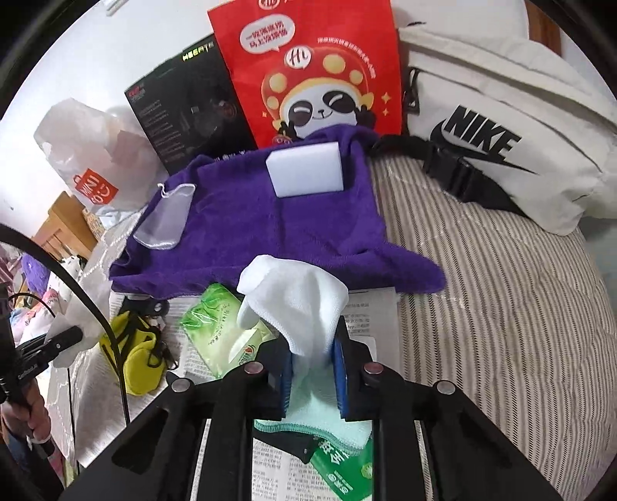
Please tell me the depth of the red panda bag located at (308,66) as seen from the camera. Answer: Somewhere near 22.7 centimeters.
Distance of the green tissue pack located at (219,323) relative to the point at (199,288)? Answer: 5.9 centimeters
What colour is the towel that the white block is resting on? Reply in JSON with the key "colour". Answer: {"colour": "purple"}
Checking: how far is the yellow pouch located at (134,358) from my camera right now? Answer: I'd say 15.7 centimeters.
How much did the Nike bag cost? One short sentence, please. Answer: I can't tell the bag's price from a photo.
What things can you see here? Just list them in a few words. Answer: Bags, towel, white block, cloth, green packets, black box, newspaper
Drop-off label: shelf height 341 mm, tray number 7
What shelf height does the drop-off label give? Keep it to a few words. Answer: 341 mm
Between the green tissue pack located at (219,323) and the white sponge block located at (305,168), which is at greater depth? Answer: The white sponge block.
